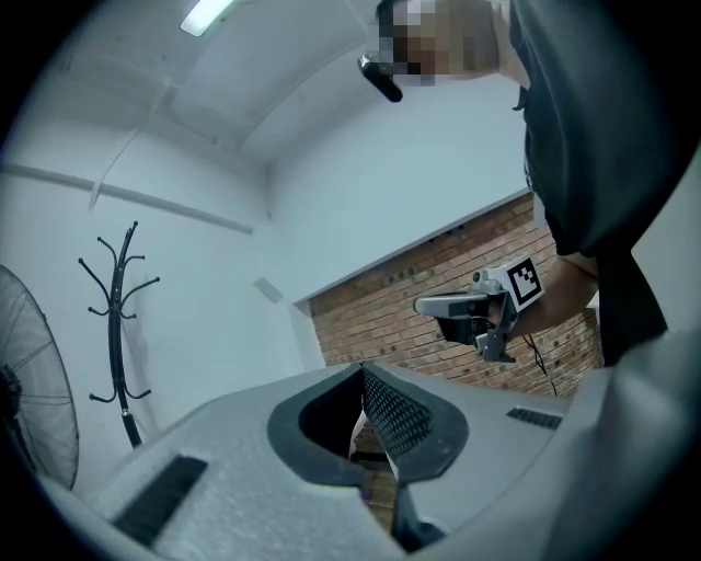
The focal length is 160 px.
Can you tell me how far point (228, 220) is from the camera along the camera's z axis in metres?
1.086

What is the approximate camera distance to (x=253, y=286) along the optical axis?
1.159 metres

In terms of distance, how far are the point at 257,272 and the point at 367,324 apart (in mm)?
937

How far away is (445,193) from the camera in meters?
0.804

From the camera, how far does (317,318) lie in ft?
4.233

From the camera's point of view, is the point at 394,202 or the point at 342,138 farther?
the point at 342,138

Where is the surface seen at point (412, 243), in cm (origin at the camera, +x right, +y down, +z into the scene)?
(33.2, -20.8, 89.2)

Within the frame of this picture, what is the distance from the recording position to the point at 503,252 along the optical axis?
2.358ft

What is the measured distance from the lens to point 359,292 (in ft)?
3.690

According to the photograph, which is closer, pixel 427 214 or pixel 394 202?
pixel 427 214

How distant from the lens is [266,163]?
159.7cm

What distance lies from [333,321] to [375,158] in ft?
4.051

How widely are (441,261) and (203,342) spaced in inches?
57.17

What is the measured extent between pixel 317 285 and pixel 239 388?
83.3 centimetres

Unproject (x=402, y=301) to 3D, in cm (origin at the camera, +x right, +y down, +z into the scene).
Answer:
(29.9, 12.9, 98.2)

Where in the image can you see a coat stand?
(119, 318)

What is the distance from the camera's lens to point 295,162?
143.2 cm
